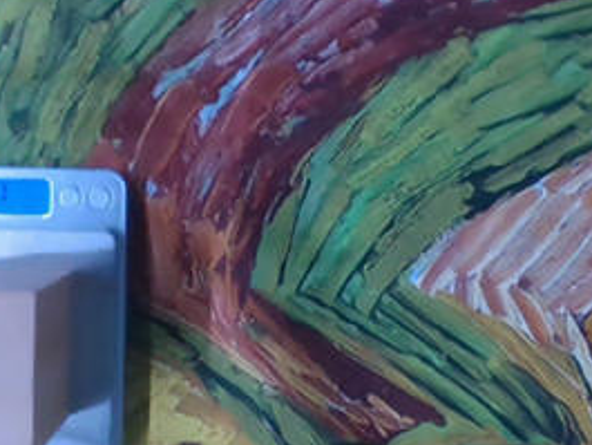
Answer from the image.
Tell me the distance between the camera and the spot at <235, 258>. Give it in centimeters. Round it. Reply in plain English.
From the viewpoint of this photo, the spot at <235, 258> is 41 centimeters away.
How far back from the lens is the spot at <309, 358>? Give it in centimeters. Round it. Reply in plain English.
The camera's distance to the spot at <309, 358> comes out to 42 centimeters.
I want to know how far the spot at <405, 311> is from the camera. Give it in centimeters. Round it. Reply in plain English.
From the viewpoint of this photo, the spot at <405, 311> is 42 centimeters away.
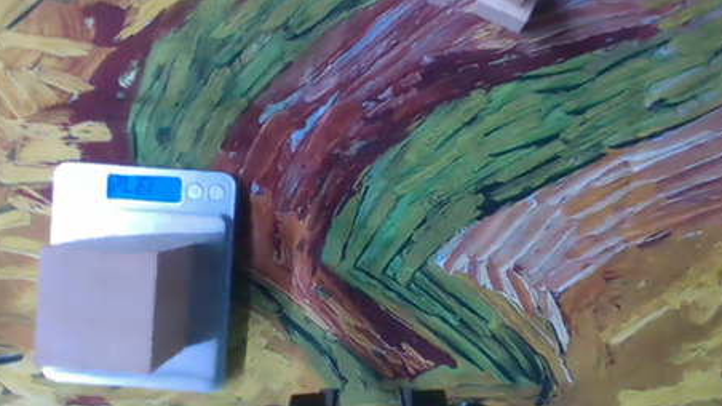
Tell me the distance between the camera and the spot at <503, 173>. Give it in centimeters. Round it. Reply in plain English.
From the viewpoint of this photo, the spot at <503, 173> is 41 centimeters away.
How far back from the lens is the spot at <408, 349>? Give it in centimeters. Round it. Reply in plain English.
The camera's distance to the spot at <408, 349> comes out to 42 centimeters.
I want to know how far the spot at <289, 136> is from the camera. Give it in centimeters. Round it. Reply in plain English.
From the viewpoint of this photo, the spot at <289, 136> is 42 centimeters away.
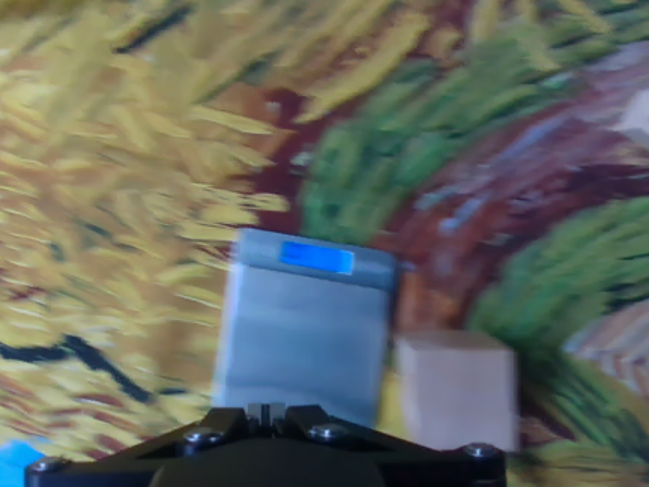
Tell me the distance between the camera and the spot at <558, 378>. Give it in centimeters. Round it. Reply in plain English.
From the viewpoint of this photo, the spot at <558, 378> is 46 centimeters away.
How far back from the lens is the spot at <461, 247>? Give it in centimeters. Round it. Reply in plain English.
The camera's distance to the spot at <461, 247> comes out to 45 centimeters.
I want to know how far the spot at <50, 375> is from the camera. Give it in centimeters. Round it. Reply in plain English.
From the viewpoint of this photo, the spot at <50, 375> is 45 centimeters away.
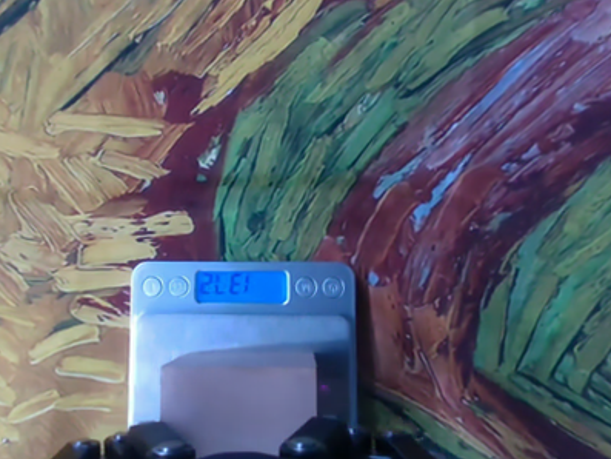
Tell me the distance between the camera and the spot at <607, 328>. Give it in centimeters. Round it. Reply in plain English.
From the viewpoint of this photo, the spot at <607, 328> is 32 centimeters away.
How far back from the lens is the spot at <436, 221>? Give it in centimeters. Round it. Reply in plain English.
The camera's distance to the spot at <436, 221> comes out to 33 centimeters.
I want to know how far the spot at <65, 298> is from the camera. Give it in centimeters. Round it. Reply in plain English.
From the viewpoint of this photo, the spot at <65, 298> is 33 centimeters away.
